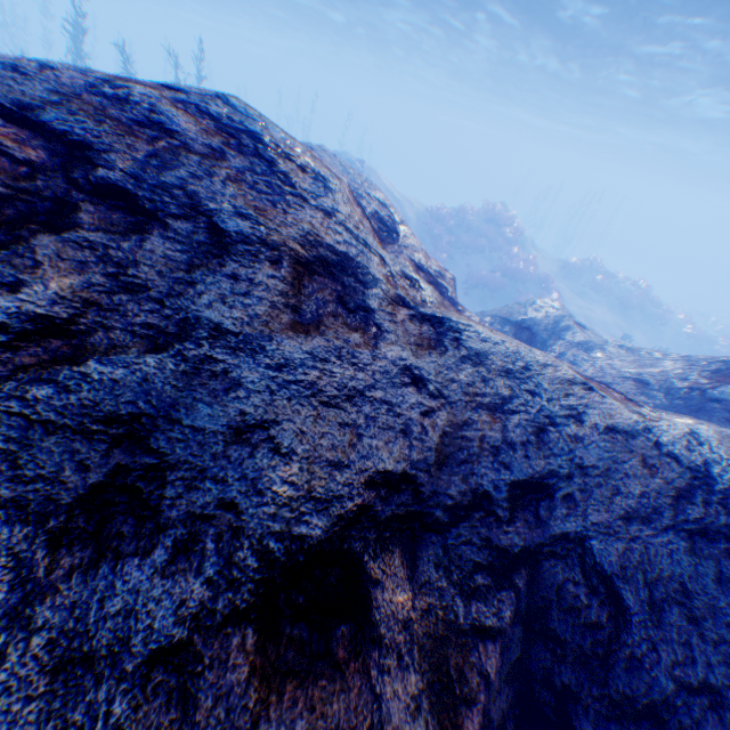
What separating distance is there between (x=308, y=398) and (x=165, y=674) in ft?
4.25

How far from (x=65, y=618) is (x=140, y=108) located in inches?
113

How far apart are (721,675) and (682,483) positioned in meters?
1.18

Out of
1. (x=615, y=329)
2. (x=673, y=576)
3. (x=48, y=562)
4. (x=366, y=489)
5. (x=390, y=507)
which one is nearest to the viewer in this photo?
(x=48, y=562)

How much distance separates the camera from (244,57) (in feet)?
237

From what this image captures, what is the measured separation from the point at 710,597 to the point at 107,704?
3422mm

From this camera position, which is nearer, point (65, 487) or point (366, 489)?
point (65, 487)

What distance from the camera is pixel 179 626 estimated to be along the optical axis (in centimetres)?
150

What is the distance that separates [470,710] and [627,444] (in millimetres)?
2251

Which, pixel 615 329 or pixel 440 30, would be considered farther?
pixel 440 30

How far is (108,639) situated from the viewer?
1.42 m

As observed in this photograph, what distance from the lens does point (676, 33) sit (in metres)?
15.1

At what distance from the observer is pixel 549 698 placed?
248 cm

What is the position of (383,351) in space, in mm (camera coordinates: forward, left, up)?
(2594, -134, 93)

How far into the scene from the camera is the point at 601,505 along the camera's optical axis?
2.71 metres

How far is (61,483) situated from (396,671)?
182 centimetres

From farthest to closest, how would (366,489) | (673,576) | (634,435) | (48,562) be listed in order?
1. (634,435)
2. (673,576)
3. (366,489)
4. (48,562)

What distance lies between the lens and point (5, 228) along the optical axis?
5.77ft

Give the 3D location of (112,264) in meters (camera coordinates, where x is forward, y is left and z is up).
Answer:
(1.89, 1.31, 0.52)

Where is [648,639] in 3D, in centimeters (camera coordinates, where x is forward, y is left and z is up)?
(234, -182, -176)

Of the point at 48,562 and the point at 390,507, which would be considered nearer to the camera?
the point at 48,562

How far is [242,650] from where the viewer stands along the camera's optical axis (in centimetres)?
156

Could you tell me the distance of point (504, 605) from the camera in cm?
230
